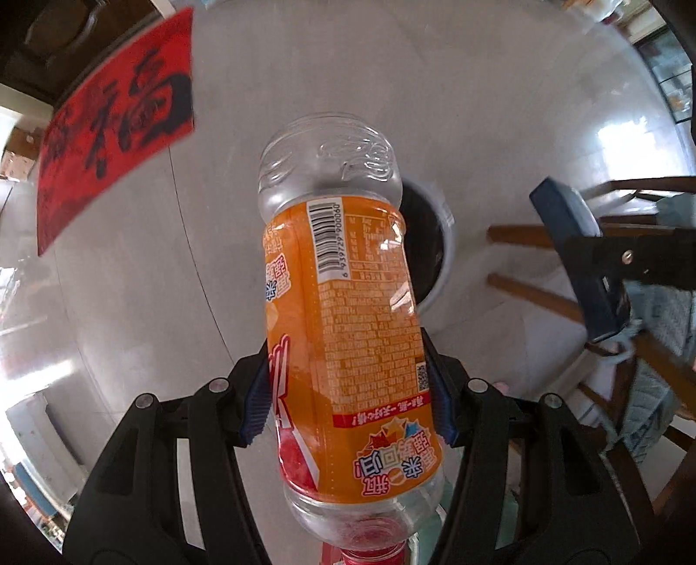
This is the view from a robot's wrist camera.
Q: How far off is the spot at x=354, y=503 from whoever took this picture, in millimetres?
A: 64 millimetres
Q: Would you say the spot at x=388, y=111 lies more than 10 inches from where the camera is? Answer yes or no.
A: yes
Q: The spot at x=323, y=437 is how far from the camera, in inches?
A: 3 inches
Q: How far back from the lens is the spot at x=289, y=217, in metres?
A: 0.10 metres
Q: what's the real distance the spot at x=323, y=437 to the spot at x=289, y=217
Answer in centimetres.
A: 8 centimetres
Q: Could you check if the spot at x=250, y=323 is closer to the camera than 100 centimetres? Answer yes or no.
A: yes
